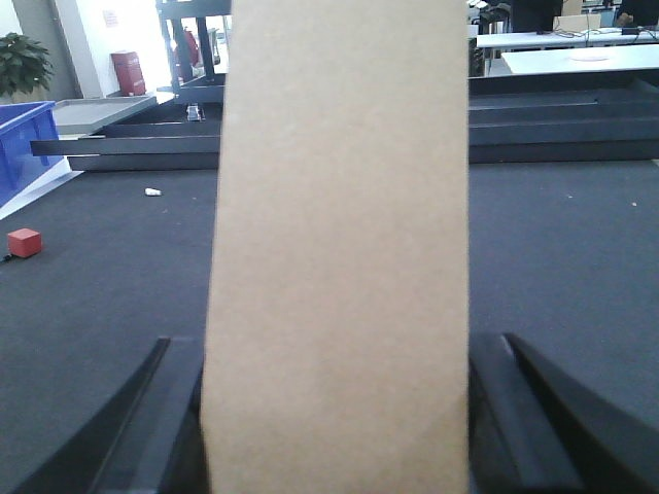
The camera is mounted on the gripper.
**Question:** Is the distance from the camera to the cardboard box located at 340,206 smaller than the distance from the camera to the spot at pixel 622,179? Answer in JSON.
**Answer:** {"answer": true}

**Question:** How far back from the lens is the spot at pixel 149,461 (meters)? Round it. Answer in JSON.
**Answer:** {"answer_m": 0.07}

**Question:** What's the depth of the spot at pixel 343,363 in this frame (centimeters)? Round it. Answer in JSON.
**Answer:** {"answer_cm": 9}

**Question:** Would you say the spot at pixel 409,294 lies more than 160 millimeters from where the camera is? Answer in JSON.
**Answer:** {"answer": false}

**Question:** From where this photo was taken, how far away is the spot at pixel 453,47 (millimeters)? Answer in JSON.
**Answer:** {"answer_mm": 96}

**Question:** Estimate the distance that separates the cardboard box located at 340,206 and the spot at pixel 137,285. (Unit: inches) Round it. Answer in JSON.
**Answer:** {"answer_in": 28}

